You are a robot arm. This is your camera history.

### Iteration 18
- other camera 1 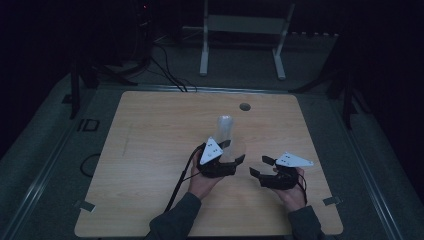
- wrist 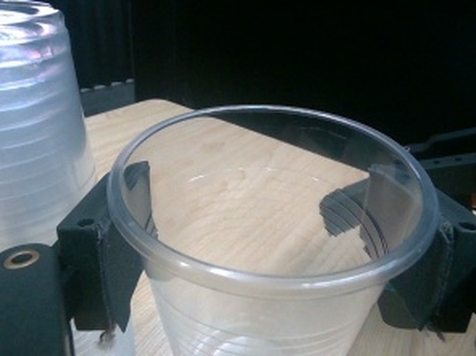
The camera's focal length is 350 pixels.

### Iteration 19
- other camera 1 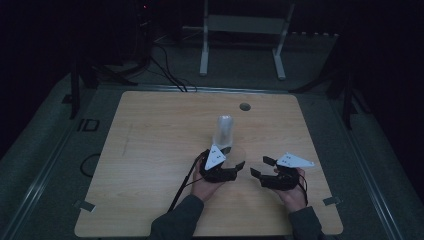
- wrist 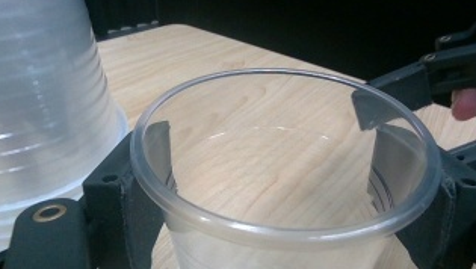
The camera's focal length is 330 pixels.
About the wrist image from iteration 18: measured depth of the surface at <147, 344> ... 20.9 cm.
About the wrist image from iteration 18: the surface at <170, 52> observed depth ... 126.4 cm.
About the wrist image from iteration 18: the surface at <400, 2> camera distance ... 65.9 cm.
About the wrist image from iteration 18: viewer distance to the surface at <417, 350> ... 22.4 cm.
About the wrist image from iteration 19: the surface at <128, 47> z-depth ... 45.2 cm.
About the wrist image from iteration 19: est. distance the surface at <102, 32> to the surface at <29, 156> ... 231.4 cm.
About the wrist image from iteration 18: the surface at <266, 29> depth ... 88.9 cm.
